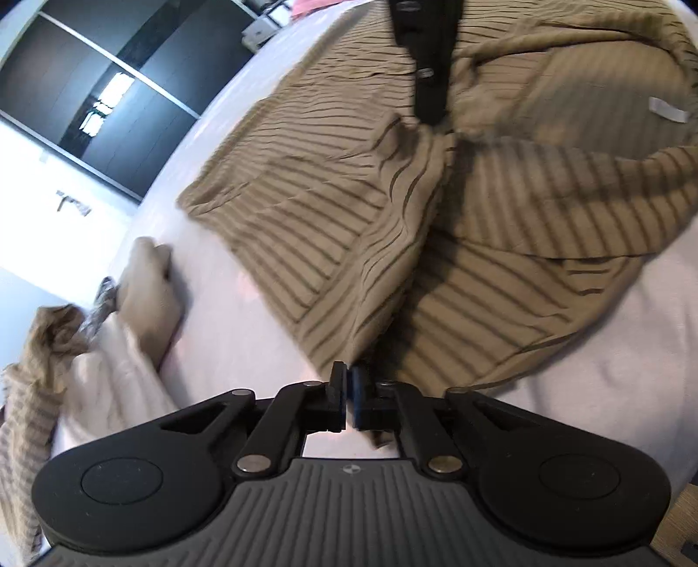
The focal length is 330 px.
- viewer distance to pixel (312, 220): 24.3 centimetres
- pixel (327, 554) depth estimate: 3.7 centimetres
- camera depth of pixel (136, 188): 196.2 centimetres
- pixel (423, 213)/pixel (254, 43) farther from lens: Pixel (254, 43)
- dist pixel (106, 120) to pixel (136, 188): 60.8 centimetres
